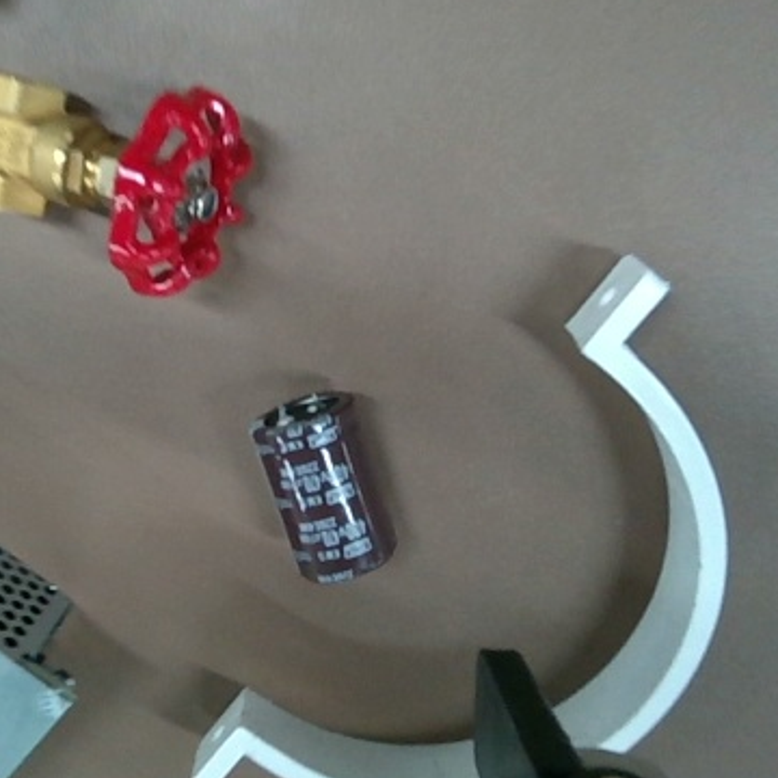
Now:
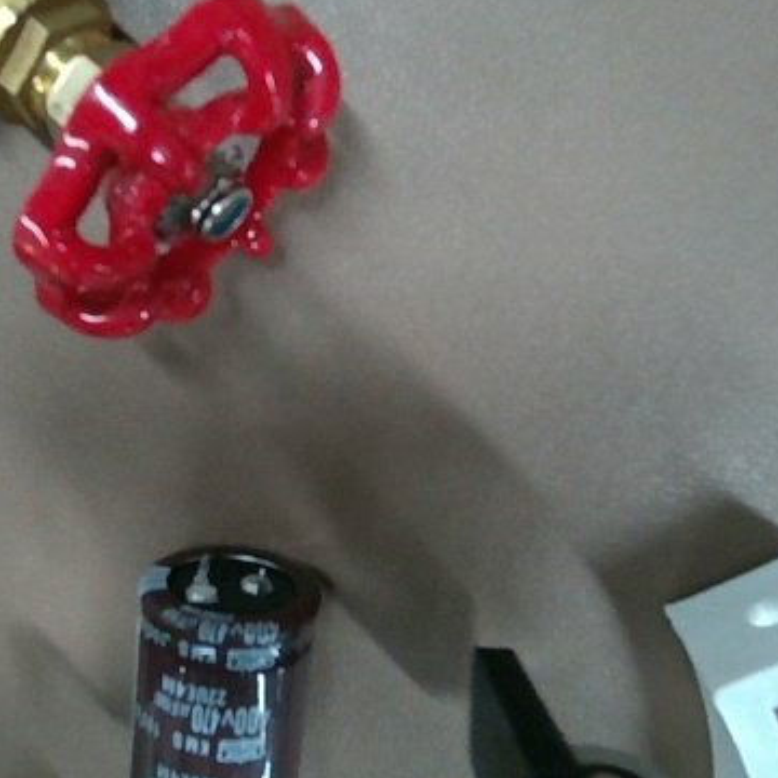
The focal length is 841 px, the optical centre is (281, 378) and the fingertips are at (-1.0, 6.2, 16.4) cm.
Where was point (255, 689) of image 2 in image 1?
[333, 454]
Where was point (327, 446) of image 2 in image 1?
[324, 317]
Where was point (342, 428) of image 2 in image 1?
[328, 302]
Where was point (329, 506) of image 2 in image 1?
[341, 353]
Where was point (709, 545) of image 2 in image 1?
[574, 277]
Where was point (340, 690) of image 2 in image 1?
[396, 459]
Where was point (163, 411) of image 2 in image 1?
[224, 335]
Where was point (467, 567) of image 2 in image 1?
[438, 353]
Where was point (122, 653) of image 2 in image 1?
[261, 491]
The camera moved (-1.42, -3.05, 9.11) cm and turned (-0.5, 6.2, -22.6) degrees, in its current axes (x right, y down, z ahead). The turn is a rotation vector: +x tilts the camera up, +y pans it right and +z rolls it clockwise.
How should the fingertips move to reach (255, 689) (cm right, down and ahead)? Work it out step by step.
In image 1: (333, 454)
Lens distortion: small
Corrected for the turn = (333, 454) rotated by (0.5, -6.2, 22.6) degrees = (212, 443)
Disparity in y = 443 - 689 = -246 px
Pixels from centre = 443 - 378 = 65 px
Depth = (focal length · move down - pixels from centre · move ahead) / disparity = (841 · (-3.05) - 65 · 9.11) / (-246) = (-2565.05 - 592.15) / (-246) = -3157.2 / (-246) = 12.8 cm
Right of the camera = (x - centre x) · depth / focal length = (255 - 281) · 12.8 / 841 = -0.4 cm
Down from the camera = (y - centre y) · depth / focal length = (689 - 378) · 12.8 / 841 = 4.7 cm
Offset = (right, down, depth) - fingertips = (-0.4, 4.7, 12.8) - (-1.0, 6.2, 16.4) = (0.6, -1.5, -3.6) cm
Is that point where the fingertips would close? maybe
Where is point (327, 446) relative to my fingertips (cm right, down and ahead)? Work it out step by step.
In image 1: (324, 317)
Lens distortion: small
Corrected for the turn = (324, 317) rotated by (0.5, -6.2, 22.6) degrees = (257, 313)
Disparity in y = 313 - 446 = -133 px
Pixels from centre = 313 - 378 = -65 px
Depth = (focal length · move down - pixels from centre · move ahead) / disparity = (841 · (-3.05) - (-65) · 9.11) / (-133) = (-2565.05 - (-592.15)) / (-133) = -1972.9 / (-133) = 14.8 cm
Right of the camera = (x - centre x) · depth / focal length = (327 - 281) · 14.8 / 841 = 0.8 cm
Down from the camera = (y - centre y) · depth / focal length = (446 - 378) · 14.8 / 841 = 1.2 cm
Offset = (right, down, depth) - fingertips = (0.8, 1.2, 14.8) - (-1.0, 6.2, 16.4) = (1.8, -5.0, -1.6) cm
Is that point where the fingertips would close? no
